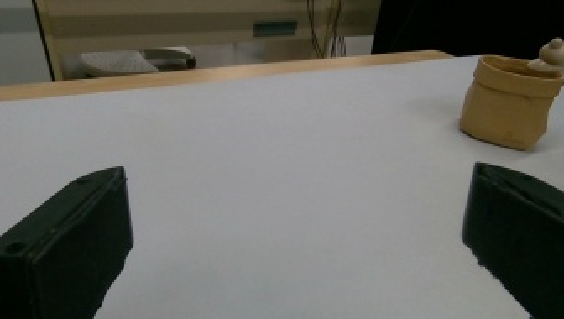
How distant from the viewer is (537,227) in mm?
75

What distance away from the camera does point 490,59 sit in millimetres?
397

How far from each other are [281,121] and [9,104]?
0.281 metres

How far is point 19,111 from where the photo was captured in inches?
13.62

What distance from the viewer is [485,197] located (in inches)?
3.48

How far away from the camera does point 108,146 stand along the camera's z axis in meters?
0.315

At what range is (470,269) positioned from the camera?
247mm

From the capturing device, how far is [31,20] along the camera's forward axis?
113.3 centimetres

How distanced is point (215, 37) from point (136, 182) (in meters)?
1.330

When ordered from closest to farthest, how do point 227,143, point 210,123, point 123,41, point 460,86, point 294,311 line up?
1. point 294,311
2. point 227,143
3. point 210,123
4. point 460,86
5. point 123,41

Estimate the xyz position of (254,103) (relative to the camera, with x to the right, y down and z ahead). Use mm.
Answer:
(-33, -65, 420)

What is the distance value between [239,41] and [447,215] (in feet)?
4.611

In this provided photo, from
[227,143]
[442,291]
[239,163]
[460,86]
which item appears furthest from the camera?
[460,86]

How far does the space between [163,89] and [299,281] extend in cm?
29.7

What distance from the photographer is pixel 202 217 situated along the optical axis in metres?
0.257

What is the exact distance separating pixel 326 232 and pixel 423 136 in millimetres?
196

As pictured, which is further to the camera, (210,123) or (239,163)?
(210,123)

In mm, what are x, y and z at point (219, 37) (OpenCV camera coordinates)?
(-263, -506, 1498)

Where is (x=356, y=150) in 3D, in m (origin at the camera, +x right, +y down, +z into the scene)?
(0.072, -0.009, 0.359)

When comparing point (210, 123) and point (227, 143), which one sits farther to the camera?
point (210, 123)

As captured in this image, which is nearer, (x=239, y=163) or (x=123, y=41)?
(x=239, y=163)

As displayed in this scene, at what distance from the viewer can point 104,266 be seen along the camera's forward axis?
7.5 cm

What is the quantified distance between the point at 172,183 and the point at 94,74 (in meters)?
1.697
